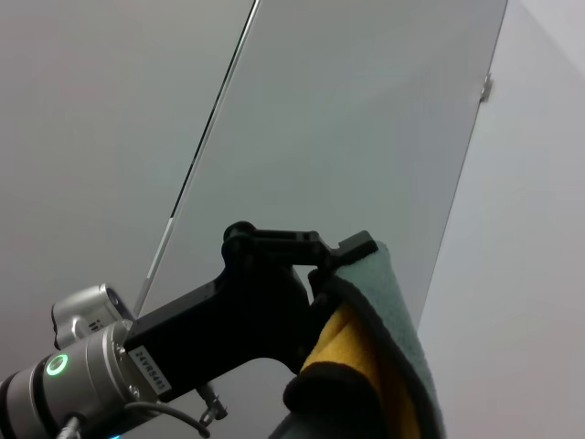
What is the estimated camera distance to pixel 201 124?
27.25 inches

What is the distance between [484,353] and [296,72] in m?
0.446

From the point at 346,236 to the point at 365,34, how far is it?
0.314 metres

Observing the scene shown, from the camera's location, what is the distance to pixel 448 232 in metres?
0.853

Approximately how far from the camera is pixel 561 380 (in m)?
0.605

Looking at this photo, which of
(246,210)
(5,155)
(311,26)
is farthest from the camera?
(311,26)

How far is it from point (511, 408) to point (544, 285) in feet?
0.490

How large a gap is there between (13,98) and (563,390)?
0.670 meters

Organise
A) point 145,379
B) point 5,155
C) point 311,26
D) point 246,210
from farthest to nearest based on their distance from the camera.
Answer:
1. point 311,26
2. point 246,210
3. point 5,155
4. point 145,379

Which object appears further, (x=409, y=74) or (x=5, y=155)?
(x=409, y=74)

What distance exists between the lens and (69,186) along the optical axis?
0.618 metres

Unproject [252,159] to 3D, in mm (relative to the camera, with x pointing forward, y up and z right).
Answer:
(717, 80, -60)

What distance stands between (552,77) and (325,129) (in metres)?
0.363

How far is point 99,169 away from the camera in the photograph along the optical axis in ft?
2.077

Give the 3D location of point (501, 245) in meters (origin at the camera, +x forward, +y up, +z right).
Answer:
(0.754, -0.033, 0.274)

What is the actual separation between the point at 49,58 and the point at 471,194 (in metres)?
0.608

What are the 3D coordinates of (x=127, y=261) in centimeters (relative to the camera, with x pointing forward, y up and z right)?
(63.6, -4.6, -19.6)

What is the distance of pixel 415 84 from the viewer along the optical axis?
88.2cm

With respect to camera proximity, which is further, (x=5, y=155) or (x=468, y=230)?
(x=468, y=230)

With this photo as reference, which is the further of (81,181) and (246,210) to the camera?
(246,210)

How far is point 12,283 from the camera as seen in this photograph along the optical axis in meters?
0.586

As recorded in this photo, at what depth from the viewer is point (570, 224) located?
681 mm

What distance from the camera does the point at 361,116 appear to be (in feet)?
2.670
